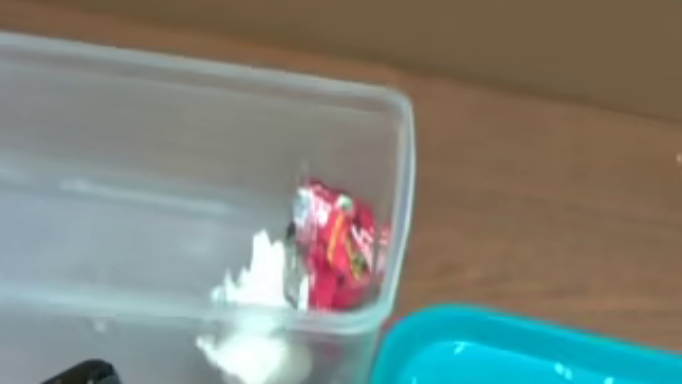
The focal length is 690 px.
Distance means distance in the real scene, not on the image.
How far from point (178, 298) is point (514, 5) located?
0.439m

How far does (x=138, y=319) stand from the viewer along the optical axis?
0.274m

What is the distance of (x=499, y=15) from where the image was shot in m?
0.603

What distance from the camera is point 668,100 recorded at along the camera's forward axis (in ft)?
1.994

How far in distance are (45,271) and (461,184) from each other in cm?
27.7

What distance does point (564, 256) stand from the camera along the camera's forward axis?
0.459m

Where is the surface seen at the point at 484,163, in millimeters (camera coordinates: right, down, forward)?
(116, -23, 540)

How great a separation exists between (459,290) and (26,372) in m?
0.235

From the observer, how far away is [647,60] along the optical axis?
59.1 centimetres

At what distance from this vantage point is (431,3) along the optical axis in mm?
613

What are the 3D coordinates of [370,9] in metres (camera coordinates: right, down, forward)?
(0.029, -0.169, 0.631)

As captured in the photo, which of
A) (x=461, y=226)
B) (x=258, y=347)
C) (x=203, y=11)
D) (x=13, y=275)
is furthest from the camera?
(x=203, y=11)

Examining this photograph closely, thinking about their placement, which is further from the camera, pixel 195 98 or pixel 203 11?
pixel 203 11

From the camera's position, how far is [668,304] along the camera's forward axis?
42.6cm

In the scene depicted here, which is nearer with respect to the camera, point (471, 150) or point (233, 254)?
point (233, 254)

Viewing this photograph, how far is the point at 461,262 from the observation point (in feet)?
1.467

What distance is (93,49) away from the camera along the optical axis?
1.373ft

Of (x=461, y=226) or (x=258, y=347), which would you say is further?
(x=461, y=226)

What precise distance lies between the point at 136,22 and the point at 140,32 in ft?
0.082

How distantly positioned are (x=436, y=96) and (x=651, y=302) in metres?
0.274

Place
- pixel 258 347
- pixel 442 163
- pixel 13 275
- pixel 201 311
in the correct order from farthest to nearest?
pixel 442 163
pixel 13 275
pixel 258 347
pixel 201 311

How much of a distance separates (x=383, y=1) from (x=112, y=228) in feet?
1.037

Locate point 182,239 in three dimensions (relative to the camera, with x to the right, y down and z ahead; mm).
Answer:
(-95, 29, 446)
